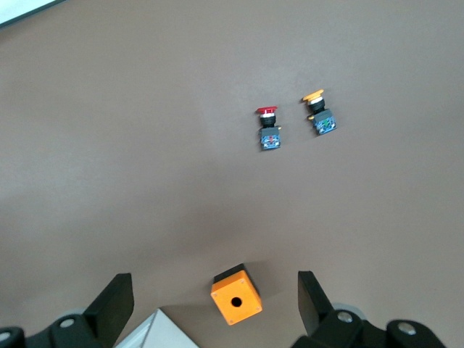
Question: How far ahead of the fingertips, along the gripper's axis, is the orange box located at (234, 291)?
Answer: Moving straight along its axis, the tool tip reaches the level of the orange box located at (234, 291) after 34.4 cm.

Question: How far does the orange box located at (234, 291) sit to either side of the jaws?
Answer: To be in line with the orange box located at (234, 291), the fingertips should slide 1.6 cm to the right.

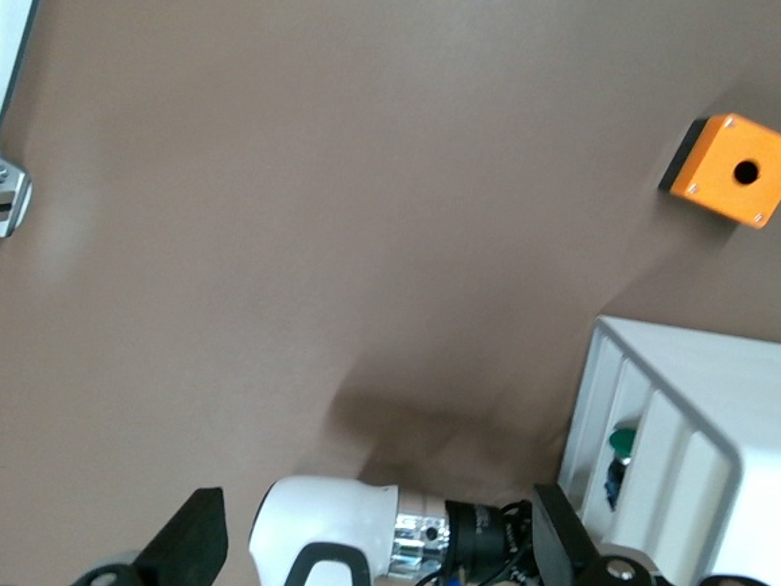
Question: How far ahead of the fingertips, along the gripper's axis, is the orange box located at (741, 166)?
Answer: Moving straight along its axis, the tool tip reaches the level of the orange box located at (741, 166) after 29.7 cm.

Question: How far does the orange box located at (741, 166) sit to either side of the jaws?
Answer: To be in line with the orange box located at (741, 166), the fingertips should slide 29.6 cm to the right.

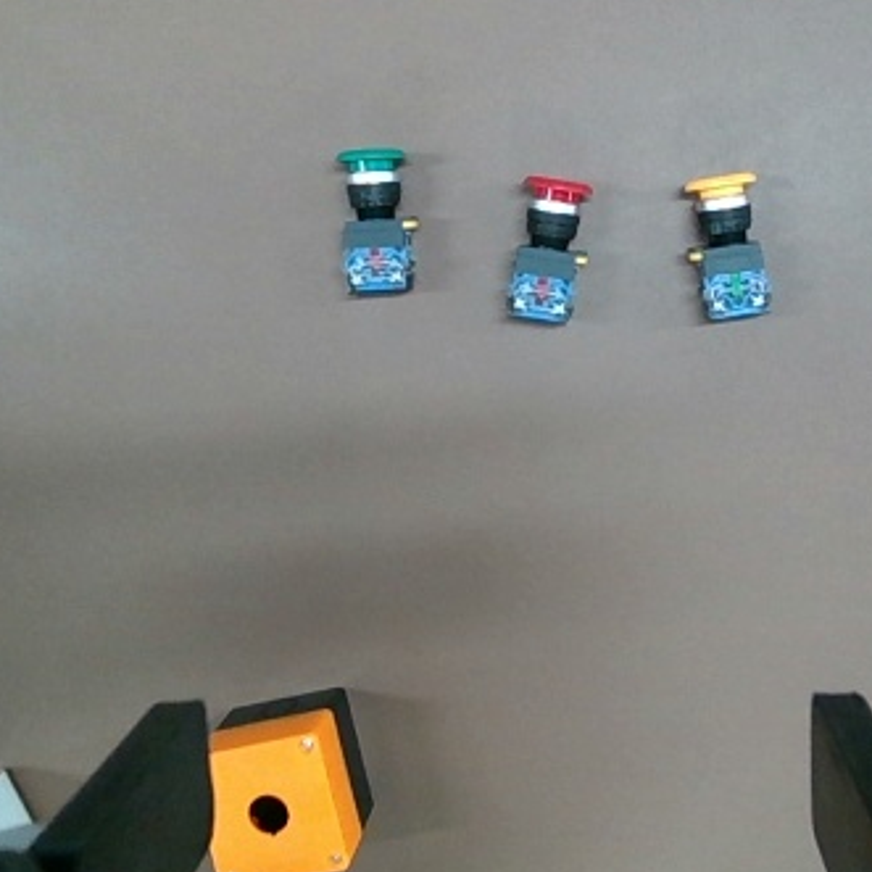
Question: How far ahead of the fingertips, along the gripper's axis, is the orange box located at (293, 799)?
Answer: Moving straight along its axis, the tool tip reaches the level of the orange box located at (293, 799) after 35.0 cm.

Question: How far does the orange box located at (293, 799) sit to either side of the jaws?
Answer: To be in line with the orange box located at (293, 799), the fingertips should slide 13.6 cm to the left.

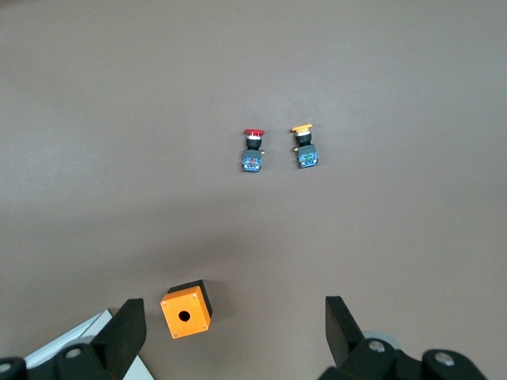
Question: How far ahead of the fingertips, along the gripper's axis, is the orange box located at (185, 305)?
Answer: Moving straight along its axis, the tool tip reaches the level of the orange box located at (185, 305) after 38.5 cm.

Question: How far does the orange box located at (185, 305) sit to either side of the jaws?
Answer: To be in line with the orange box located at (185, 305), the fingertips should slide 11.5 cm to the left.

